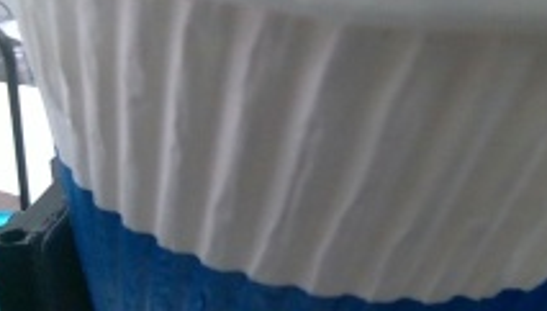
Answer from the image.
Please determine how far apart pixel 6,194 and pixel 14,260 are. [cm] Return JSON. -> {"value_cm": 32.8}
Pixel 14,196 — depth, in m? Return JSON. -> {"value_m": 0.366}
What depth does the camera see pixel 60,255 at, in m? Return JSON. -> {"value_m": 0.076}
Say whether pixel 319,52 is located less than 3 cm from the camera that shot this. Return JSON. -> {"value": false}
